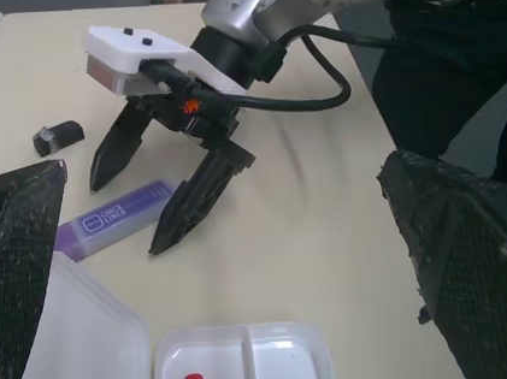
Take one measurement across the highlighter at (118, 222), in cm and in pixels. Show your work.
Actual span ~ 2.5 cm
Edges: (108, 202), (126, 236)
Span in the image = sqrt((126 - 108)**2 + (236 - 202)**2) = 38 px
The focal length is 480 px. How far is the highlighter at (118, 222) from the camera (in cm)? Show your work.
Depth = focal length * actual span / span in the image = 480 * 2.5 / 38 = 31.6 cm
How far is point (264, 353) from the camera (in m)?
0.24
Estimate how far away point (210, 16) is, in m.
0.29
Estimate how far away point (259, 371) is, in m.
0.24
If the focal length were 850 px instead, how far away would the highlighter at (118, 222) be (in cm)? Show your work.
Depth = focal length * actual span / span in the image = 850 * 2.5 / 38 = 55.9 cm
